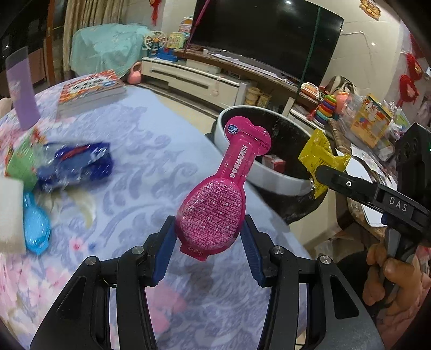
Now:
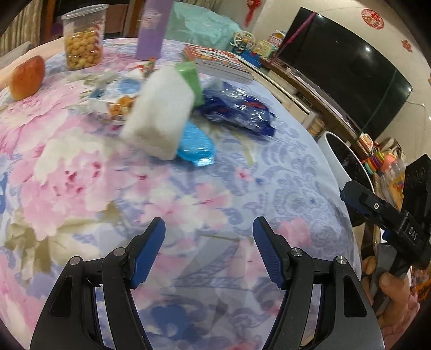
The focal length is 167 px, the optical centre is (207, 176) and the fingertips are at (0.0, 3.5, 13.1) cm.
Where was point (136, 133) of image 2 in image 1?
out of view
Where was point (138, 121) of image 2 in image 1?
out of view
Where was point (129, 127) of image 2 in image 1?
out of view
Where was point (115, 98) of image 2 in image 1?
out of view
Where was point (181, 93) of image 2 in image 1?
[7, 194]
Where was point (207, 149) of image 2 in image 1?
[39, 234]
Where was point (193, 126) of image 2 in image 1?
[33, 210]
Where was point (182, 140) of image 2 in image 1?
[24, 234]
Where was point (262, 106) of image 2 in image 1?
[80, 150]
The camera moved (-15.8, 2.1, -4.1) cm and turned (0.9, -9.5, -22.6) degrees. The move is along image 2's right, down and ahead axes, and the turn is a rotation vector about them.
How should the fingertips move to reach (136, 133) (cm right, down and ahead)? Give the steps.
Match in image 1: out of view, so can't triangulate
Depth by eye ≈ 11.2 cm
Right of the camera ≈ -5.3 cm
Down from the camera ≈ -3.2 cm
Offset = (right, down, depth) - fingertips = (-5.3, -3.2, 11.2) - (0.0, 3.5, 13.1) = (-5.3, -6.7, -1.9) cm
Between the fingers? no
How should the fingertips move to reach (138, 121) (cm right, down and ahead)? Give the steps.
Match in image 1: out of view, so can't triangulate
Depth by eye ≈ 11.2 cm
Right of the camera ≈ -5.1 cm
Down from the camera ≈ -4.1 cm
Offset = (right, down, depth) - fingertips = (-5.1, -4.1, 11.2) - (0.0, 3.5, 13.1) = (-5.1, -7.6, -1.9) cm
Between the fingers? no
